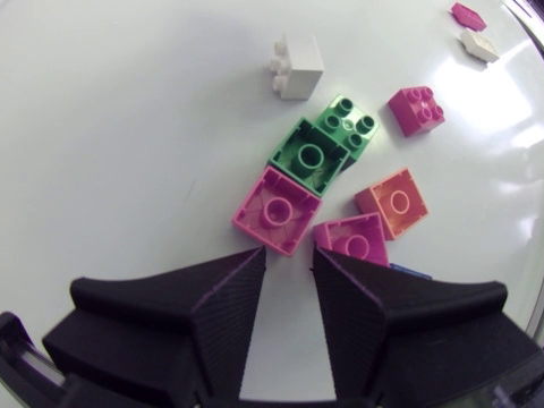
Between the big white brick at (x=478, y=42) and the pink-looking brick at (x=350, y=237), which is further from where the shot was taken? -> The big white brick.
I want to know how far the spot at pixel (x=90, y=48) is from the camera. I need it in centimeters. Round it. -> 14 centimetres.
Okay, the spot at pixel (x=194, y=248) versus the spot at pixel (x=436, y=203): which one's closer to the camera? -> The spot at pixel (x=194, y=248).
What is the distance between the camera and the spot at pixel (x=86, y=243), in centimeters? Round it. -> 12 centimetres.
